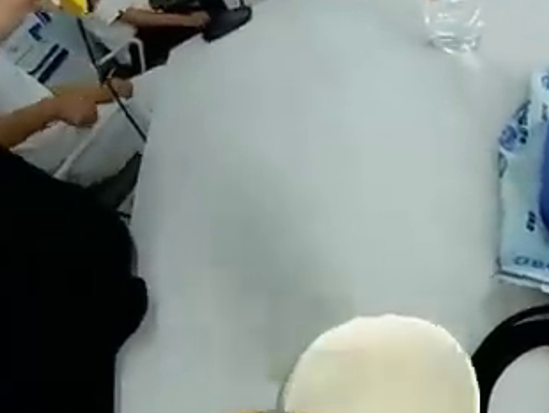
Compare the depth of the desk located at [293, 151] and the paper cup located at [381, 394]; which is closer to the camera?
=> paper cup
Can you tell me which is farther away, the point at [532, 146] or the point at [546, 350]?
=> point at [532, 146]
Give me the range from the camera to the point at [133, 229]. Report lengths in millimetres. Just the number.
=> 385
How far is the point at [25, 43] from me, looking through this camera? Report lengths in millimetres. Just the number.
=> 1882
